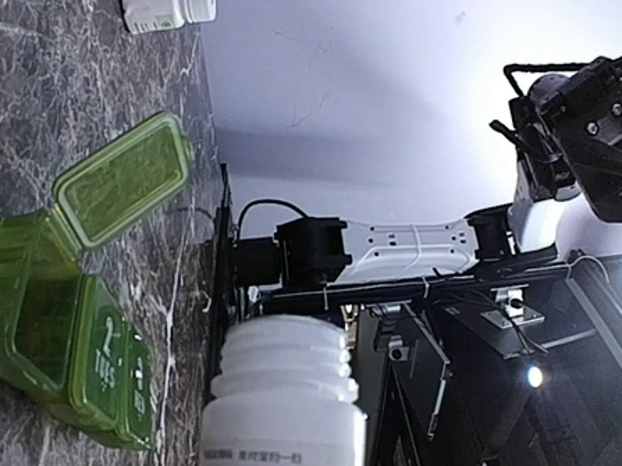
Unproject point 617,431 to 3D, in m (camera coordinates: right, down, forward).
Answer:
(2.127, 1.306, 2.614)

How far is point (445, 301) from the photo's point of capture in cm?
97.1

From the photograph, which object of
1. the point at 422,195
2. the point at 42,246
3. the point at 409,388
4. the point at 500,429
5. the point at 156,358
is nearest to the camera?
the point at 42,246

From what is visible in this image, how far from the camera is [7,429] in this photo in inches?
3.95

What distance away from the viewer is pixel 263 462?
71 mm

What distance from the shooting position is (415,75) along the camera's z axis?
0.720 meters

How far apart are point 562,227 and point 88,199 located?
0.994m

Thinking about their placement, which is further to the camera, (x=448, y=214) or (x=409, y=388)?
(x=409, y=388)

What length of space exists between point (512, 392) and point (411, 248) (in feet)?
13.268

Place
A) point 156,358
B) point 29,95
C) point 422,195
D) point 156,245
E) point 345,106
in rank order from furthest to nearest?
1. point 422,195
2. point 345,106
3. point 156,245
4. point 156,358
5. point 29,95

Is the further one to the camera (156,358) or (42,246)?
(156,358)

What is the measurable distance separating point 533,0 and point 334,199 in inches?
19.10

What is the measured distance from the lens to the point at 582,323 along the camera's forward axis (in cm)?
85.4

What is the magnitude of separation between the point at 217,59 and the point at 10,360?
66.1 cm

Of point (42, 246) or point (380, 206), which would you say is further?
point (380, 206)

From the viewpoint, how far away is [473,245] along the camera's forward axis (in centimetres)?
62.7

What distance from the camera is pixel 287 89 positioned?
0.713 meters

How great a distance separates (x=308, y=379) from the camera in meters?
0.082

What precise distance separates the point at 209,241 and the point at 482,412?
14.706 feet

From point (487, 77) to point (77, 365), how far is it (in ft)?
2.528

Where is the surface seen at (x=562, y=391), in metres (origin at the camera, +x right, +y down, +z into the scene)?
(2.150, 1.292, 3.501)

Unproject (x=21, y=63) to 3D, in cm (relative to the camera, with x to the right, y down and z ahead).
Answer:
(-9.1, -5.6, 12.6)

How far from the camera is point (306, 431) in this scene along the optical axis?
0.074 meters
